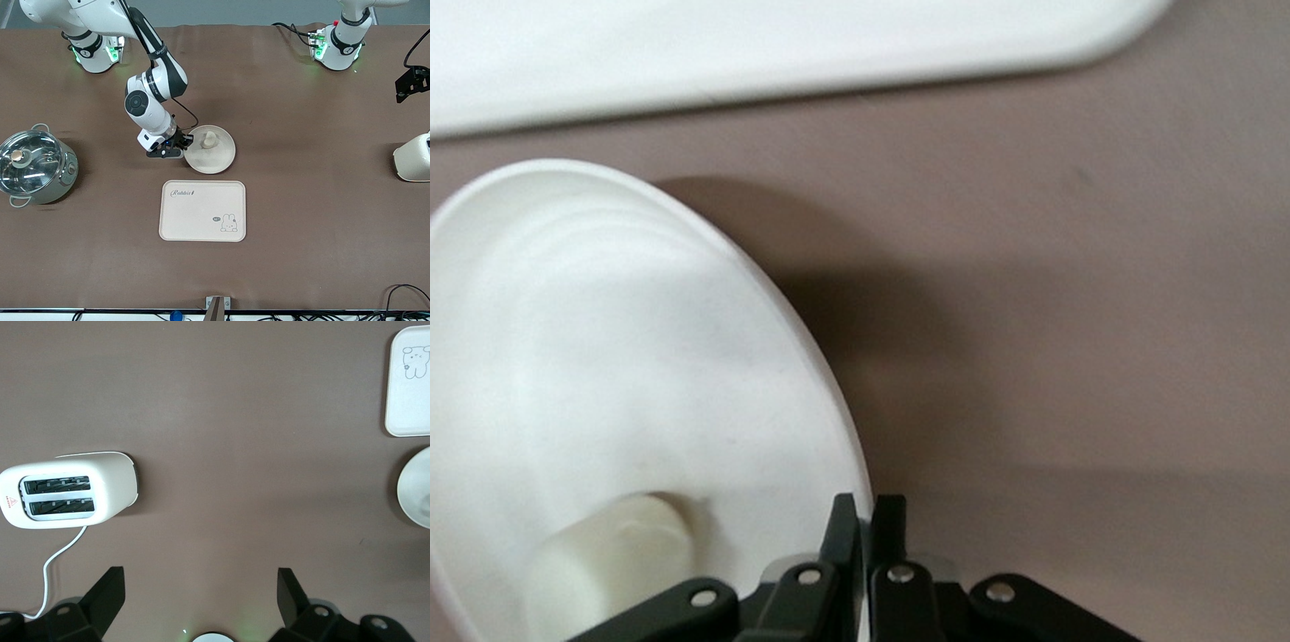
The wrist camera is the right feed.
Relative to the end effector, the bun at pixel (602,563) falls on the left.
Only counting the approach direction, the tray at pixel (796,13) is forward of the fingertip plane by 28 mm.
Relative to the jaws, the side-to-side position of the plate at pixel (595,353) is 91 mm to the left.
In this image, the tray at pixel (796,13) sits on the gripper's left.
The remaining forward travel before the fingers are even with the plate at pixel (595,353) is 36 mm.
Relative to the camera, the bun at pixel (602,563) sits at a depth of 183 mm.
